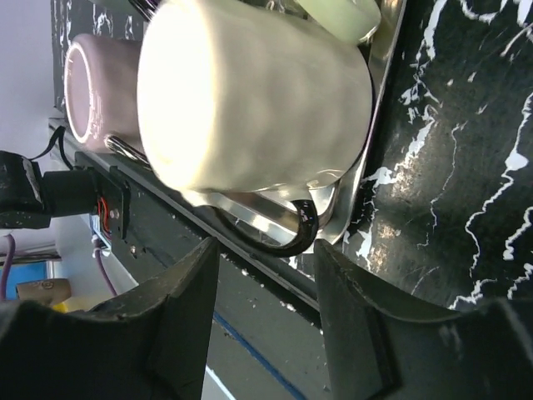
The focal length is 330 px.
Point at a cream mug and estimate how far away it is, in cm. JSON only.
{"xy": [254, 100], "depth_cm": 11.9}
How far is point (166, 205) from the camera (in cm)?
34.6
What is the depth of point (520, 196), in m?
0.130
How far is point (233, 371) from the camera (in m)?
0.282
